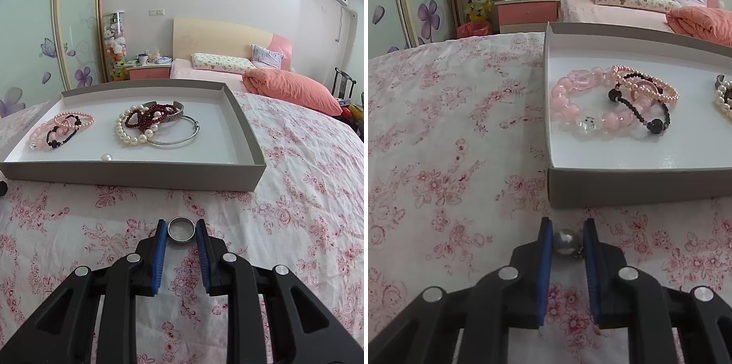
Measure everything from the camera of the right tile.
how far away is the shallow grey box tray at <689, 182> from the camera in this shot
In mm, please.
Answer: 119
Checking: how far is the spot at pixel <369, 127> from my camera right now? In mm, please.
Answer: 186
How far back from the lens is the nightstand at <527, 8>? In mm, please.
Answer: 1446
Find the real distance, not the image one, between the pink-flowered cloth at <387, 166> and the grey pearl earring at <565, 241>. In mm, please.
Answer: 142
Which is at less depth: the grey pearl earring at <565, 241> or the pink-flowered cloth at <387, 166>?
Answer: grey pearl earring
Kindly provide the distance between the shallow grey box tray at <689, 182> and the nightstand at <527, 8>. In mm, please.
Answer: 1825
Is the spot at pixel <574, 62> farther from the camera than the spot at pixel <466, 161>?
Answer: Yep
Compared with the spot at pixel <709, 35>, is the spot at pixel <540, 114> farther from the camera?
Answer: Nope
